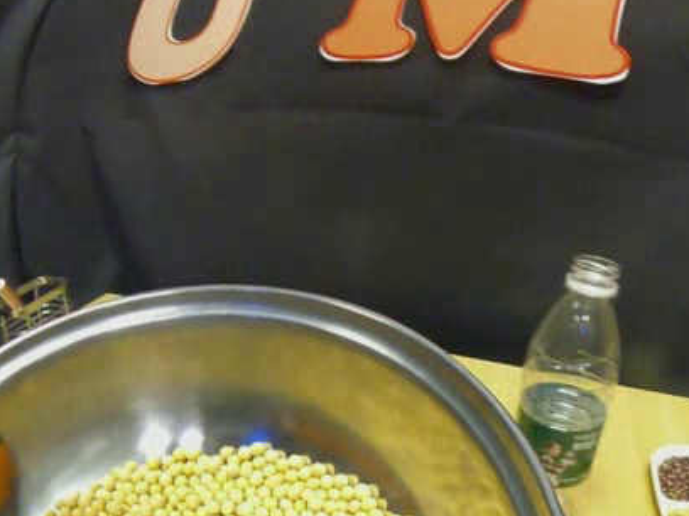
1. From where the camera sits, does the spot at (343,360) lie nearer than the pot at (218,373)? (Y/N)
Y
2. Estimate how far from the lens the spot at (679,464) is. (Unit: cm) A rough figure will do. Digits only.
38
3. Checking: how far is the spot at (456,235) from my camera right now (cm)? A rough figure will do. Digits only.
65
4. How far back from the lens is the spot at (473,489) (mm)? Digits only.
160
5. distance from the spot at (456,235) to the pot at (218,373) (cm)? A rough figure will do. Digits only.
45
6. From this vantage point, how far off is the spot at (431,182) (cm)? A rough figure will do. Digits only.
64
